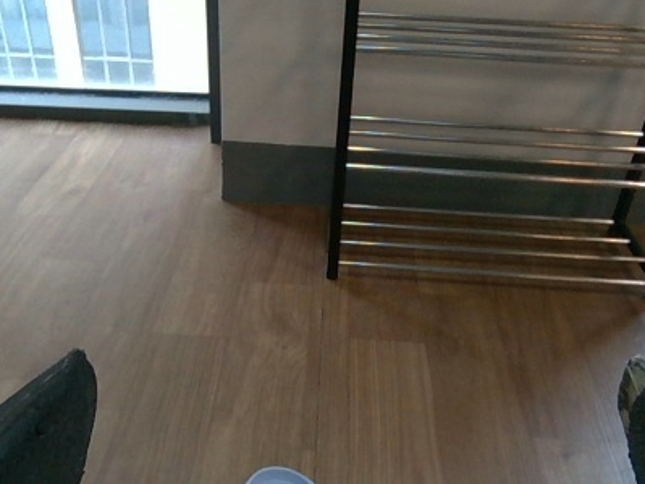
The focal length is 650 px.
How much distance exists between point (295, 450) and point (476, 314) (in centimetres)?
34.7

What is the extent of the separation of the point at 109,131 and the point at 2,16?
1.557 feet

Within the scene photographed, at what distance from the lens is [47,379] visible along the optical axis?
0.087m

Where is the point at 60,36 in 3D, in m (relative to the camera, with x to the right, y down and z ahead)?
(-0.677, -0.530, 1.630)

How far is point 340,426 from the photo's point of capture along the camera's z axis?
2.490 ft

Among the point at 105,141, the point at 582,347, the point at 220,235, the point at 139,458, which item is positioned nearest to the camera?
the point at 139,458

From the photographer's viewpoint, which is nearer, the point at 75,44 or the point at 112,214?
the point at 112,214

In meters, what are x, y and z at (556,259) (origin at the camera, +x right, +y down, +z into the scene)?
(0.378, 0.029, 1.058)

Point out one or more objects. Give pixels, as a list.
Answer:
- shoe rack (524, 83)

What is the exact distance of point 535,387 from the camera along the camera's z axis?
0.820 meters

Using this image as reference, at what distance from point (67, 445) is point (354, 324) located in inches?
32.40

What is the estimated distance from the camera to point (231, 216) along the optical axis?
1.152m

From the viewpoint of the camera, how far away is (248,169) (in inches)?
45.36

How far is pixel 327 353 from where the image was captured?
0.854m

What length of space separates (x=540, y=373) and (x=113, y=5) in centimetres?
133.5

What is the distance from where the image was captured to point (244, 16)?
98.4 cm

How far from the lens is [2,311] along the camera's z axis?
0.900 m

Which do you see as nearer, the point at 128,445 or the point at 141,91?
the point at 128,445
